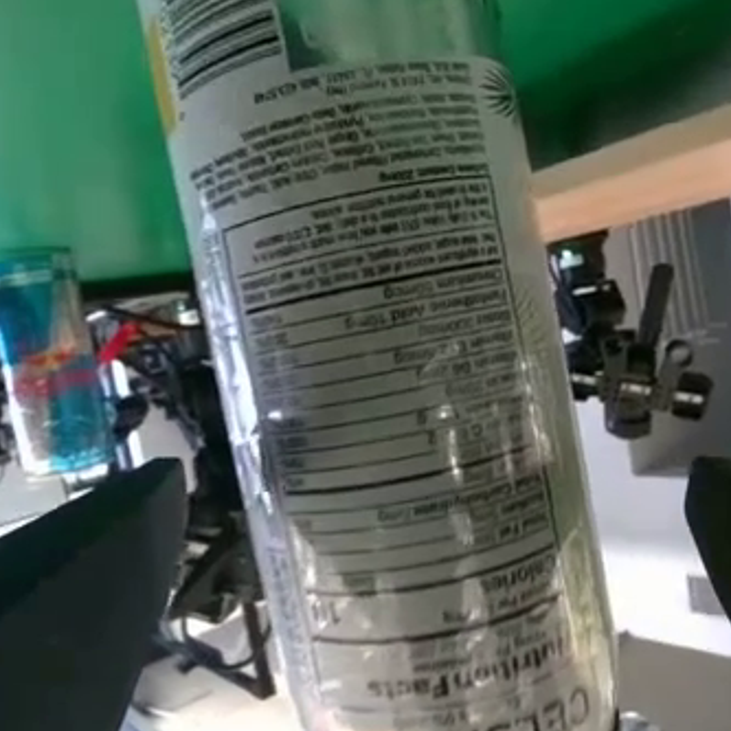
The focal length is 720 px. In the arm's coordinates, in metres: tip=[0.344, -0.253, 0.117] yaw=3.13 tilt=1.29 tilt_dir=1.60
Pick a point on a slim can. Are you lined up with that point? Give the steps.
Slim can: pixel (369, 422)
Going straight down, the gripper lands at: (414, 76)
Gap right in the picture ~ -0.011 m
Gap up in the picture ~ 0.010 m (measured in the arm's xy plane; from this camera angle, the point appears below the landing spot)
Picture right, in the arm's axes = (cos(yaw), sin(yaw)) = (cos(3.13), sin(3.13)) = (-1.000, 0.012)
Picture up, in the arm's axes = (-sin(yaw), cos(yaw)) = (-0.012, -1.000)
Move = gap right * picture right + gap up * picture up = -0.011 * (-1.000, 0.012) + 0.010 * (-0.012, -1.000) = (0.011, -0.010) m
Target = tip + move = (0.344, -0.253) + (0.011, -0.010) = (0.355, -0.263) m
Length of the move = sqrt(0.011**2 + (-0.010)**2) = 0.015 m
Lined up (within 0.02 m)? 0.015 < 0.02, so yes
